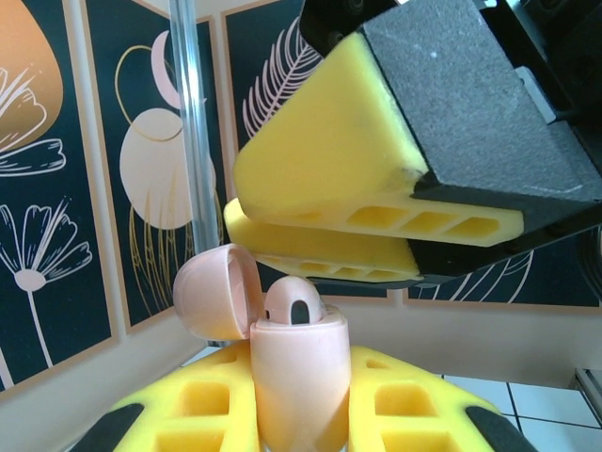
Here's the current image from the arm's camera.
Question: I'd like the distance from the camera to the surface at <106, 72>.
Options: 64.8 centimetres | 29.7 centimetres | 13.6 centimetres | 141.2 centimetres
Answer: 64.8 centimetres

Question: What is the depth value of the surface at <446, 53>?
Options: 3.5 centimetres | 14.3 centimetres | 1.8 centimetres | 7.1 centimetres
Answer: 7.1 centimetres

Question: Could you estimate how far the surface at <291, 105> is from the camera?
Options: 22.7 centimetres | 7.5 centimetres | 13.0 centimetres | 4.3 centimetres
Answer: 7.5 centimetres

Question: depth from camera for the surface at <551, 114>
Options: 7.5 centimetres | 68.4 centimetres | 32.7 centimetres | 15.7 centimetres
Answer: 7.5 centimetres

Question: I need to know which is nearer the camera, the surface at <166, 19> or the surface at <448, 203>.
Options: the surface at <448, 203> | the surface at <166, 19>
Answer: the surface at <448, 203>

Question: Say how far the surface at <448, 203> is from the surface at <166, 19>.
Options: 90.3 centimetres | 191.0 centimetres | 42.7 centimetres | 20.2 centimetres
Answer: 90.3 centimetres

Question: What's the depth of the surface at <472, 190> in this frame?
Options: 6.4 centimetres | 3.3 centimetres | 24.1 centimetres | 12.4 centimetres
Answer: 6.4 centimetres

